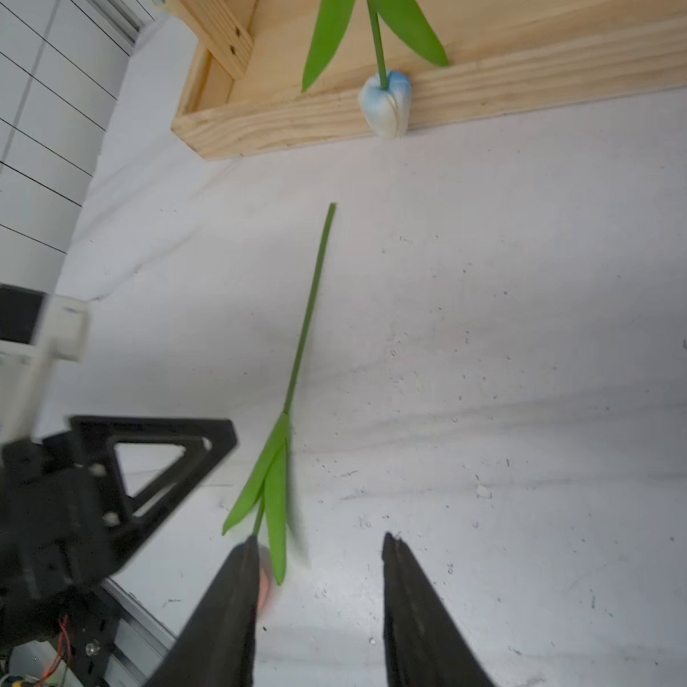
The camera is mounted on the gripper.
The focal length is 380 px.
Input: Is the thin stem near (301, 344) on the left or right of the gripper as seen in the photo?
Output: That's left.
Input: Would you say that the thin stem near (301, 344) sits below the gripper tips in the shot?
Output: No.
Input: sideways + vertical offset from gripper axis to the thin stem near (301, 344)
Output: The gripper should go 1.7 cm to the left and 5.9 cm down.
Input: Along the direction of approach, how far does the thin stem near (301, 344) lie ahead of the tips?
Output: Still 23.0 cm.
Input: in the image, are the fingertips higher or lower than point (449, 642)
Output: The fingertips are higher in the image.
